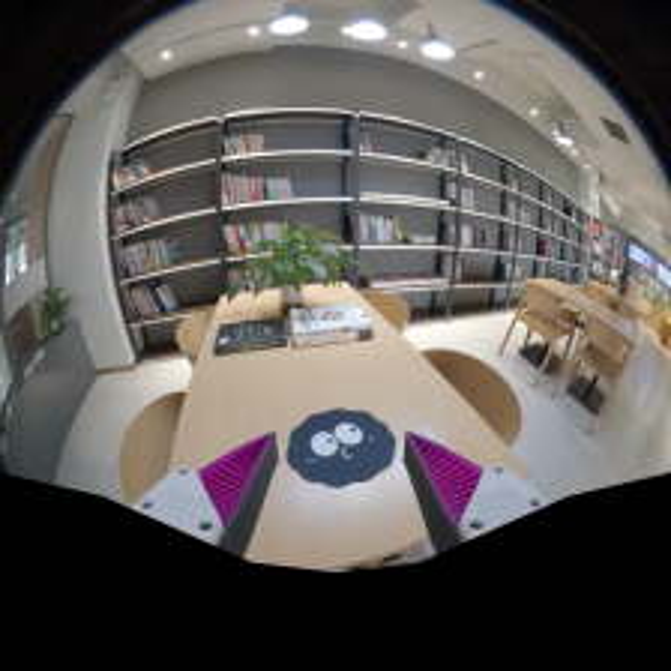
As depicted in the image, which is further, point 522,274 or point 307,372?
point 522,274

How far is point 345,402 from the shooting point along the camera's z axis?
611mm

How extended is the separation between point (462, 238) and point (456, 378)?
230.6 cm

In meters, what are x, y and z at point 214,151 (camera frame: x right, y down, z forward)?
(-1.070, -1.609, 1.674)

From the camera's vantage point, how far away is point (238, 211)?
205.0cm

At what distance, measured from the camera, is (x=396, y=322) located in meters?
1.255

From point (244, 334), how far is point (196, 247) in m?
1.744

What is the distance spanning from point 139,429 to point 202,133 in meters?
2.355

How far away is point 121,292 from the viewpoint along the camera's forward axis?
176.4 centimetres

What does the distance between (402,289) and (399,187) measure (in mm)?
1049

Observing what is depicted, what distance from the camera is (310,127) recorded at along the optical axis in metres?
1.812

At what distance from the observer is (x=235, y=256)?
1.996 meters

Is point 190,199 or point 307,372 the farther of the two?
point 190,199

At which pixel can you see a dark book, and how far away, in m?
[253,334], 0.867 m

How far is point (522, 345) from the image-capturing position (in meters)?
2.285

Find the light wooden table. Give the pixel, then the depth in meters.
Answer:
(271, 405), 0.600 meters

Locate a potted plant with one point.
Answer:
[298,259]

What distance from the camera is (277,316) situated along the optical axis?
3.524 ft

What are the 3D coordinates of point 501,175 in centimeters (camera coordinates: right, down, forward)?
(216.5, -208.4, 239.7)

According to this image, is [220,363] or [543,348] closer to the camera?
[220,363]
